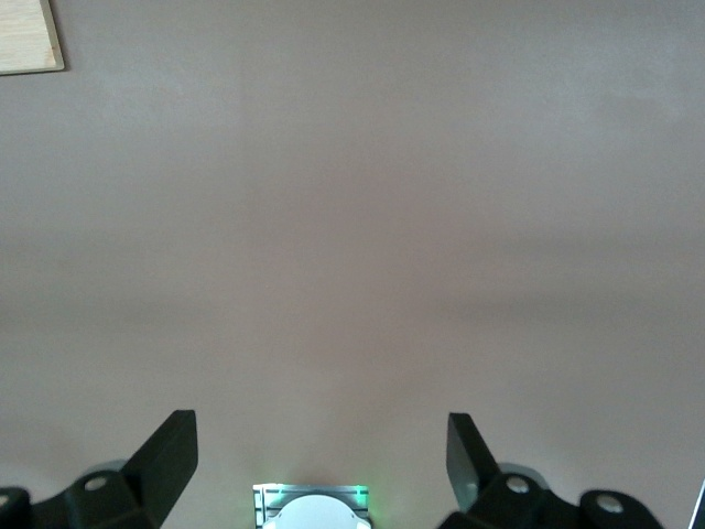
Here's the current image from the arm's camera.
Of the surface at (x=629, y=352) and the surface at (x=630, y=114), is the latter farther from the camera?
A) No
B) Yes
A
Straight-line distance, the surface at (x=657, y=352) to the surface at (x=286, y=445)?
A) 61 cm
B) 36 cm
A
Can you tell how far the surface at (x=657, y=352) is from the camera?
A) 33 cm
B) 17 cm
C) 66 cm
C
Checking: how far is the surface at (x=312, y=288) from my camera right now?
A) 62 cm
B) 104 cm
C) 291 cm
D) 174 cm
A
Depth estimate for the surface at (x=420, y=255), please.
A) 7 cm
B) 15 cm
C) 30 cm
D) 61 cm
D
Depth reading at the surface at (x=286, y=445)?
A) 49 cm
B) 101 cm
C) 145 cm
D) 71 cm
D
